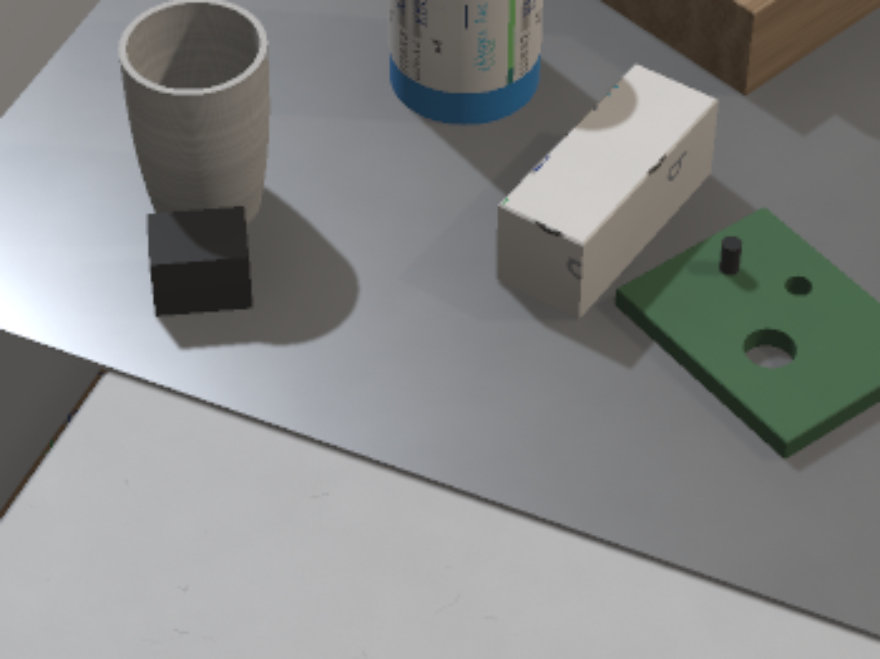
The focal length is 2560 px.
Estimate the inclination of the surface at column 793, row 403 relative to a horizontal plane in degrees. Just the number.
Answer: 0
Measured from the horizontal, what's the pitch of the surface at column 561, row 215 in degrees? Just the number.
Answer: 1
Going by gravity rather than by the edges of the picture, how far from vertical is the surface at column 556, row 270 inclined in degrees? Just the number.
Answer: 0
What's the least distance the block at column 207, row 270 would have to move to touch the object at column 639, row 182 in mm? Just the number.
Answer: 81
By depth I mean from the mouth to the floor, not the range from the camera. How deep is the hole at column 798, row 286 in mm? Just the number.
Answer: 6
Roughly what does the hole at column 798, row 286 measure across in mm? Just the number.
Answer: 9
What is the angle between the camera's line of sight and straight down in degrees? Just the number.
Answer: 43
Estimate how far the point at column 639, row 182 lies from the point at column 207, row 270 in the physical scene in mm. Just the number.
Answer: 144
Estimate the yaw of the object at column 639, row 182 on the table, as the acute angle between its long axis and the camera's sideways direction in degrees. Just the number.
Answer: 55
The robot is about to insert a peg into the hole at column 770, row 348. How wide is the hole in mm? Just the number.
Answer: 17
